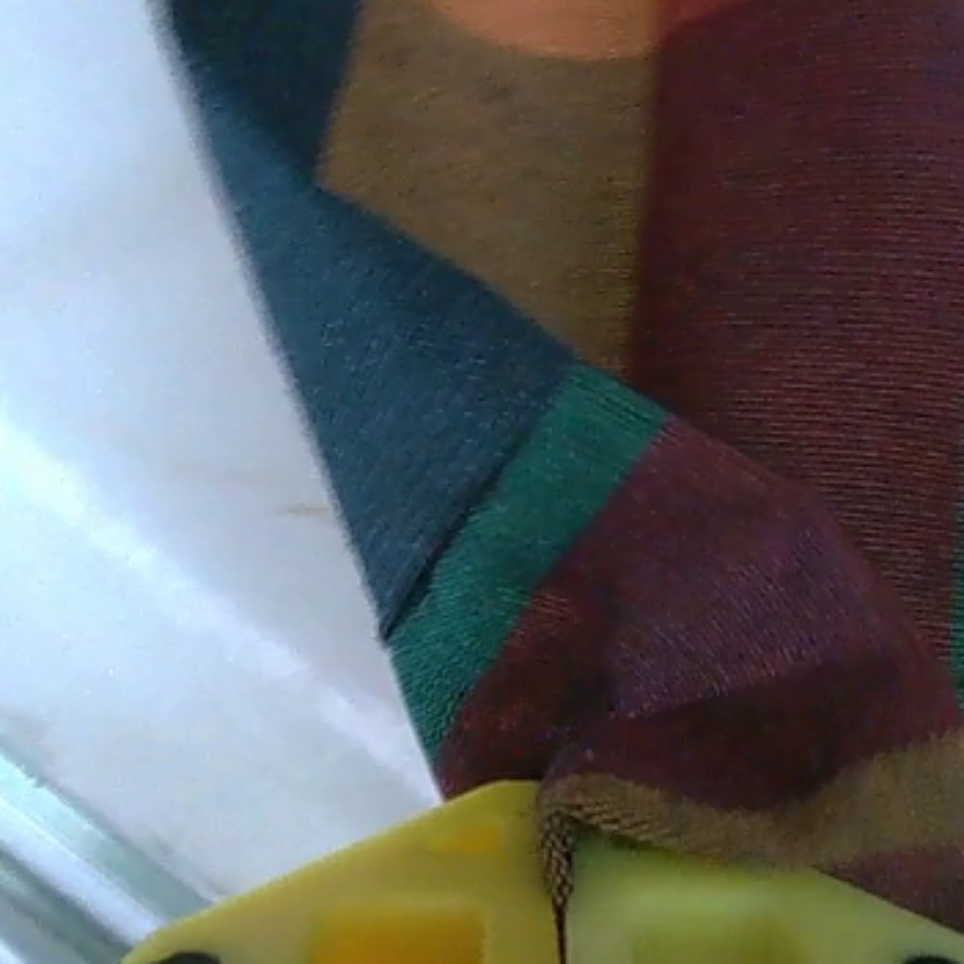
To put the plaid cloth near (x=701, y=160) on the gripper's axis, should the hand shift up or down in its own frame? Up
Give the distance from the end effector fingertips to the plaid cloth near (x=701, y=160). Around 10.3 centimeters
